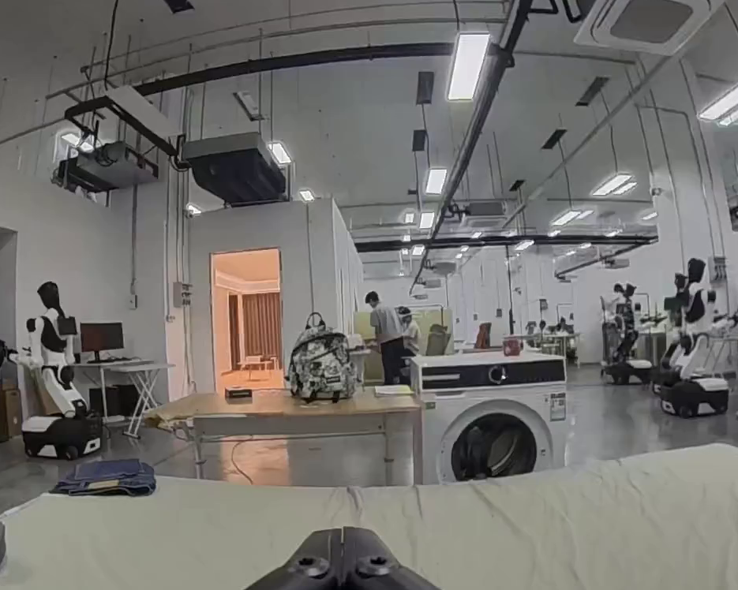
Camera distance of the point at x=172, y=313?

6.19m

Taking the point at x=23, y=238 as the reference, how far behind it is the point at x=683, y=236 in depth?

1.62m

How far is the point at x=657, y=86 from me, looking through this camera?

5.98m

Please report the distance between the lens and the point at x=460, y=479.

1.66m

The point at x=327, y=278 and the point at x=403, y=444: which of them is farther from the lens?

the point at x=327, y=278

